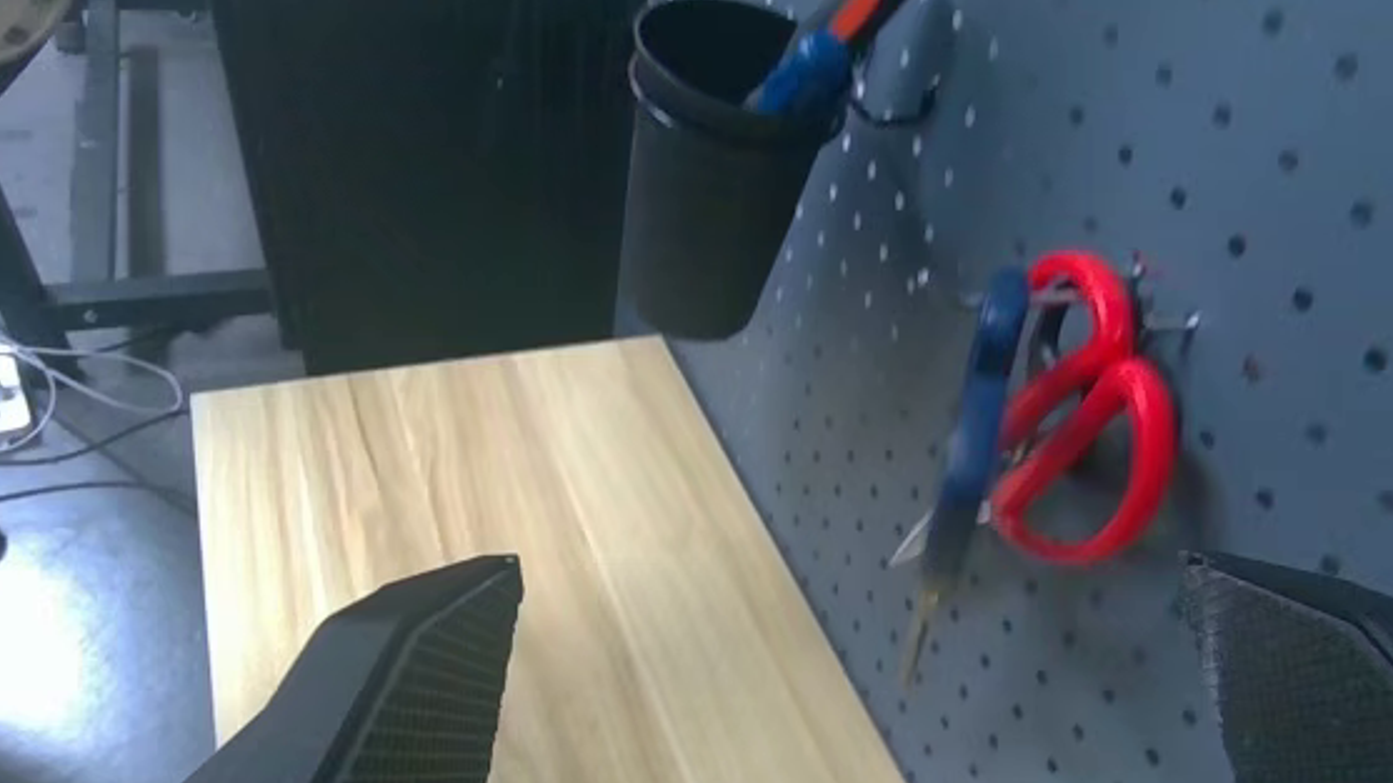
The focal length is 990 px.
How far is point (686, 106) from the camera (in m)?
0.331
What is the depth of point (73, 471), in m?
1.324
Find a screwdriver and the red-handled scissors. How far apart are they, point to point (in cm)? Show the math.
Screwdriver: pixel (971, 446), depth ≈ 25.5 cm
Red-handled scissors: pixel (1104, 371), depth ≈ 26.4 cm
Difference across the image ≈ 4.3 cm
Depth difference = 26.4 - 25.5 = 0.9 cm
Total distance = √(difference across the image² + depth difference²) = √(4.3² + 0.9²) = 4.4 cm
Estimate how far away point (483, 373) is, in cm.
62.5
